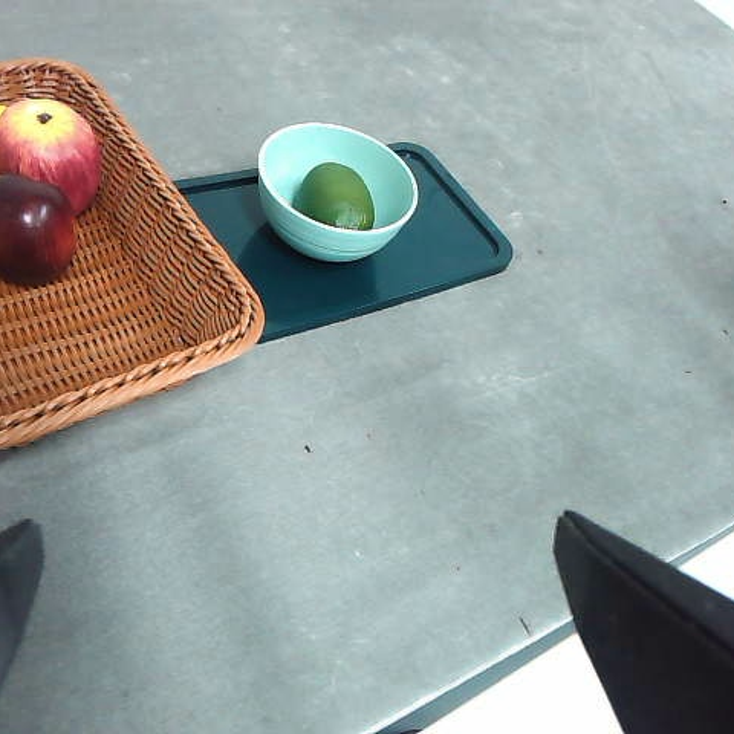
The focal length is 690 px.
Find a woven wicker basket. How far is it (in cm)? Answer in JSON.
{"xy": [153, 306], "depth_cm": 45.8}
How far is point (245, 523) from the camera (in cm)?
39.1
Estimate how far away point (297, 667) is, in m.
0.351
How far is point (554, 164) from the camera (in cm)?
68.1
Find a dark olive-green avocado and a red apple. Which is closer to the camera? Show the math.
Dark olive-green avocado: at (332, 198), depth ≈ 50.9 cm
Red apple: at (43, 141), depth ≈ 43.1 cm
Comparison: 43.1 < 50.9
Closer: red apple
